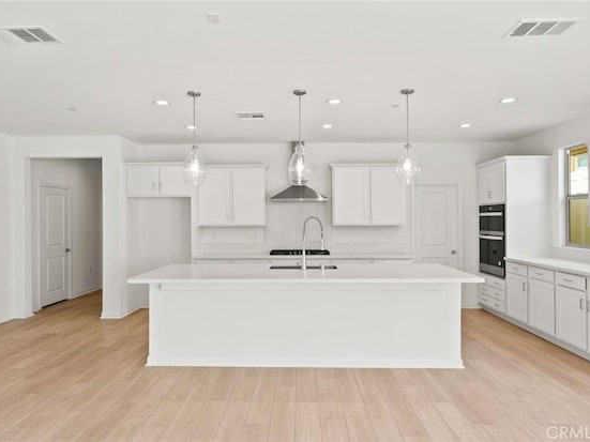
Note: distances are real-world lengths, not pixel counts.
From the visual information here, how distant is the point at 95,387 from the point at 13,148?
4.22 meters

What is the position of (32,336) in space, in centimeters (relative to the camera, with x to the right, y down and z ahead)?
(-314, 138, 501)

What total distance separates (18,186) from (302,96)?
14.7 feet

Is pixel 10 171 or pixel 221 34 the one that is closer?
pixel 221 34

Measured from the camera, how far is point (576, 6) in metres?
2.39

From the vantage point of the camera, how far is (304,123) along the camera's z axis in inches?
209

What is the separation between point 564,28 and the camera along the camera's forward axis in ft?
8.68

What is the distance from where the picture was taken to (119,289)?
5.94 meters

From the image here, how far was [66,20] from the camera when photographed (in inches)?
99.4

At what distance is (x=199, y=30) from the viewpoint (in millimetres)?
2655

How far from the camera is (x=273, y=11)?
2.42 m

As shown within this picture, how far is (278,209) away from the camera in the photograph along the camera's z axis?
21.5 ft

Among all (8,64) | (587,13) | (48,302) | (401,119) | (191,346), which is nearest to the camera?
(587,13)

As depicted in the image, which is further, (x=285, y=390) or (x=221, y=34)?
(x=285, y=390)

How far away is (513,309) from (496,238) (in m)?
1.02

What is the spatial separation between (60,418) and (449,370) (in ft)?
10.4

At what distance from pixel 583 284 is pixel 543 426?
74.1 inches

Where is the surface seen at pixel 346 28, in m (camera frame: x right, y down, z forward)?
(0.32, -1.21, 2.64)

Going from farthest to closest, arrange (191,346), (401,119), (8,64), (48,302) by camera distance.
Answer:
(48,302)
(401,119)
(191,346)
(8,64)

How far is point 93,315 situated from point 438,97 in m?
5.50

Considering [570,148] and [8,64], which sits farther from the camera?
[570,148]

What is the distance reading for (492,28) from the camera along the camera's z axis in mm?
2649

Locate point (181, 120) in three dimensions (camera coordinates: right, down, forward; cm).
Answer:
(-138, -122, 509)
